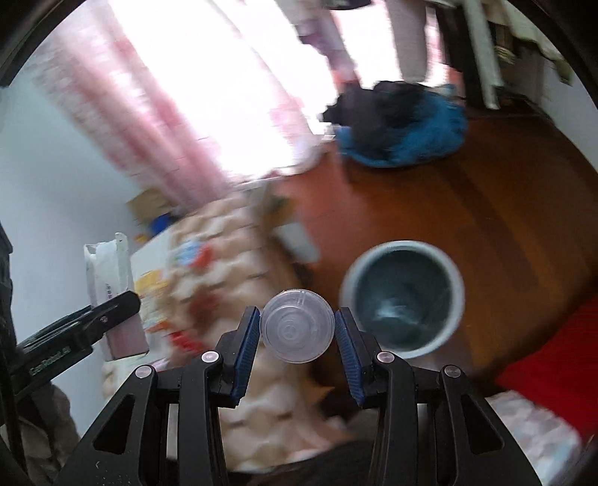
Q: I'd like to know how much farther the point at (132, 204) is than the point at (458, 345) from where the camera is.
A: 54.1 centimetres
B: 114.2 centimetres
A: A
Q: What's the depth of the point at (262, 65) in this frame?
A: 65.8 centimetres
B: 110.0 centimetres
A: A
Q: In terms of distance to the camera, which is greater: the point at (275, 177) or the point at (194, 368)?
A: the point at (194, 368)
B: the point at (275, 177)
A: B
